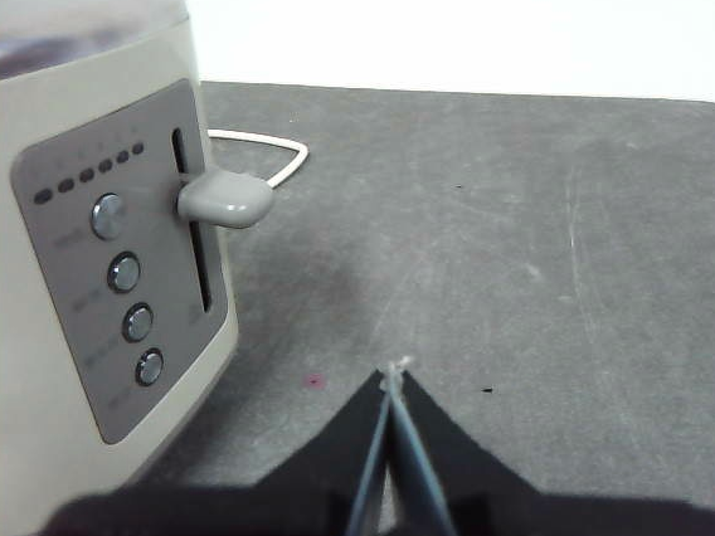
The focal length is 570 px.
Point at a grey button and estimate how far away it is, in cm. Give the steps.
Pixel: (151, 361)
Edges: (149, 350), (149, 384)
Size in the image = 384 − 350 = 34 px
Physical size ≈ 1.3 cm
Depth = focal length × physical size ÷ size in the image = 570 × 1.3 ÷ 34 = 21.8 cm
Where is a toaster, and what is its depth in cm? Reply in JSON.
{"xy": [115, 313], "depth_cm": 18.5}
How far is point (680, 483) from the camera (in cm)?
25.0
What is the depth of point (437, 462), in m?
0.09
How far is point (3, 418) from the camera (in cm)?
15.2
